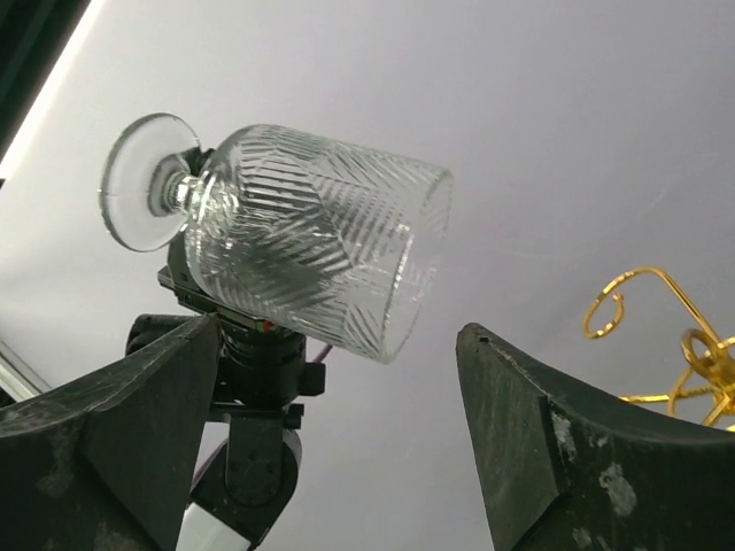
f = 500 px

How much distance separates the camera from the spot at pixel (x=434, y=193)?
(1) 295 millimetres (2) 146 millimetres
2
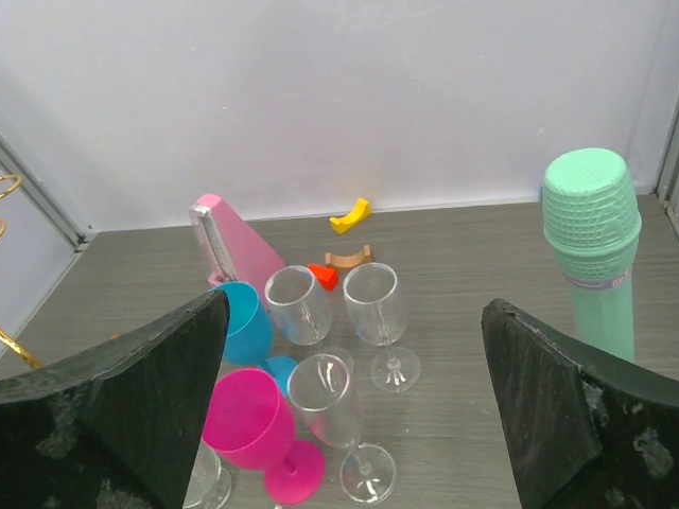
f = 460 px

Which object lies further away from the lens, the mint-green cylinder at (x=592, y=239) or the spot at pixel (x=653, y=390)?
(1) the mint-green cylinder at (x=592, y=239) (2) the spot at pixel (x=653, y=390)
1
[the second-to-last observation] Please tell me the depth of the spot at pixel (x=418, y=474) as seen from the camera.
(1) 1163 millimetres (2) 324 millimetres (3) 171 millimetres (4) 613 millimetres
4
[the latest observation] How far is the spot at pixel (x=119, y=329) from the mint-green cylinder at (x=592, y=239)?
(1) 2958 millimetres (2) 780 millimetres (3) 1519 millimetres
2
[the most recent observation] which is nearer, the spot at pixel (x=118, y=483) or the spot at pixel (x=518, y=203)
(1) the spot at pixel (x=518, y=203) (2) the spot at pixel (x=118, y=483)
2
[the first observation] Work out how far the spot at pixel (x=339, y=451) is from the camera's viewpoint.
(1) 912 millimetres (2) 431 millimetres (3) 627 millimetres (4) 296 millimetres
3
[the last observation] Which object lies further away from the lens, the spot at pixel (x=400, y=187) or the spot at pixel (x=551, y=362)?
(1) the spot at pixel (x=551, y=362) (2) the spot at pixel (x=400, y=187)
2
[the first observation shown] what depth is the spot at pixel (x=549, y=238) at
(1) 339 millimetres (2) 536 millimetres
2
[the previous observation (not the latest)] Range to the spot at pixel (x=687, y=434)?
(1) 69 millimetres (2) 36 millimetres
1
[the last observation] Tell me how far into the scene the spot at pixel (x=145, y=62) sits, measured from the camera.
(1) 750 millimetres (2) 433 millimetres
1
